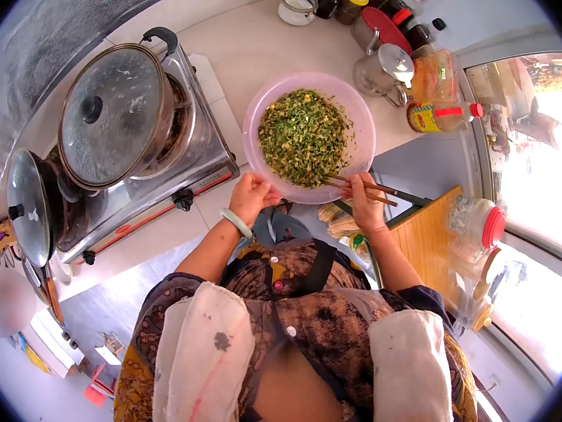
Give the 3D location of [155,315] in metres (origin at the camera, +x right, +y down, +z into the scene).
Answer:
(-0.166, 0.142, 0.230)

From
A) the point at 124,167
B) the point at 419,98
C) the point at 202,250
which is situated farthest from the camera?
the point at 419,98

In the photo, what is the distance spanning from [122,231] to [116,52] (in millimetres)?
428

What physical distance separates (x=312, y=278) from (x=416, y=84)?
1.816ft

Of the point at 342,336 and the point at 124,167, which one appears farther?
the point at 124,167

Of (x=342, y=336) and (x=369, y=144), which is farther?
(x=369, y=144)

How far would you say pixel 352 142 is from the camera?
494 mm

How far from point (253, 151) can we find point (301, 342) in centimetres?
36.4

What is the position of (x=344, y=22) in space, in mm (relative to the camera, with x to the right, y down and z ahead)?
(187, -532, 416)

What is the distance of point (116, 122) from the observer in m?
0.23

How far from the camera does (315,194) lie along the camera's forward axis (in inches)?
18.28

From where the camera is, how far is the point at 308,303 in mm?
222

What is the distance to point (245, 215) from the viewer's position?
380 millimetres

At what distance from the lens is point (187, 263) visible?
337 mm

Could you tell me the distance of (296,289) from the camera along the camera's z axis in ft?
0.92

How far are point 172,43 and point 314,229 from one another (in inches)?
47.01

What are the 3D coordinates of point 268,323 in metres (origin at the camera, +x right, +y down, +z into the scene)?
(-0.012, 0.116, 0.203)

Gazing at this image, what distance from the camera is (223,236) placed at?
0.35 m

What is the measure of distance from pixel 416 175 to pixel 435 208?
0.34 metres

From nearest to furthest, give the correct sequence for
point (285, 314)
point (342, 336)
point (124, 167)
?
point (342, 336), point (285, 314), point (124, 167)

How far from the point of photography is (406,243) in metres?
0.54

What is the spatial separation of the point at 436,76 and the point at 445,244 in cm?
50.3

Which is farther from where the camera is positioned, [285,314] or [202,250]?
[202,250]
